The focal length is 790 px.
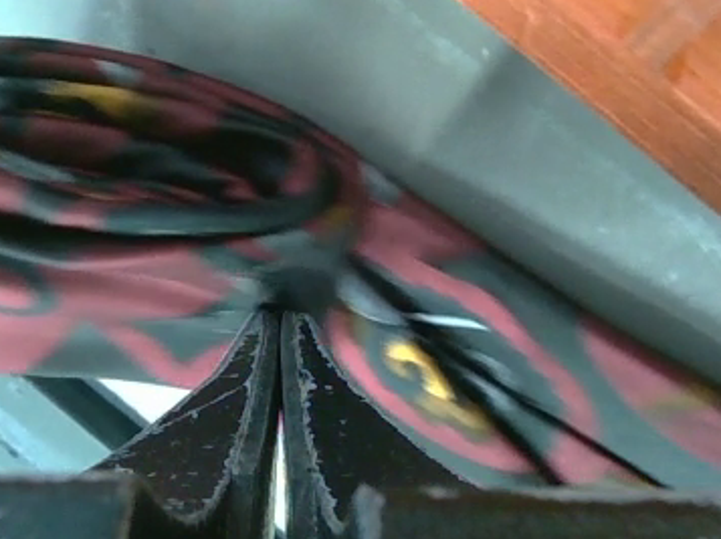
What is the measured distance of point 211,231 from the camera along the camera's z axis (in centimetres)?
13.2

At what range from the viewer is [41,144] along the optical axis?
0.437ft

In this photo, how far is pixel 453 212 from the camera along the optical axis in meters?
0.149

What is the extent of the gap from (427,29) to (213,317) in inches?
2.55

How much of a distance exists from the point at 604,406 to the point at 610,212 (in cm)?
3.9

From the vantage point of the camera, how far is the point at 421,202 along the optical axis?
0.483 feet

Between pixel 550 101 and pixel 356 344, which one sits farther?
pixel 356 344

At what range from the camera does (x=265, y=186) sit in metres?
0.140

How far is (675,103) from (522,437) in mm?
106

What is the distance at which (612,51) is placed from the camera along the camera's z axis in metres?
0.066

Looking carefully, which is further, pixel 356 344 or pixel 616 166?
pixel 356 344

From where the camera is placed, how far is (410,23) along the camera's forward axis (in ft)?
0.423

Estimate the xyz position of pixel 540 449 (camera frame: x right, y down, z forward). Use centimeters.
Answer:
(3.5, 3.5, 16.1)

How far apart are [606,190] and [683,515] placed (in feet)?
0.336

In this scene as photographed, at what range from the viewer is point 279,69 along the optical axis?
0.148m

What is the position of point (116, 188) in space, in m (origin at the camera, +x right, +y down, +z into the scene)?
(-0.042, -0.014, 0.132)

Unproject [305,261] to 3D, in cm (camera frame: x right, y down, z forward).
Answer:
(-1.0, -0.2, 13.9)

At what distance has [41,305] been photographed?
0.469 ft

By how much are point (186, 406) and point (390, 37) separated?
7.1 cm

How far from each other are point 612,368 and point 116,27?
0.391 ft
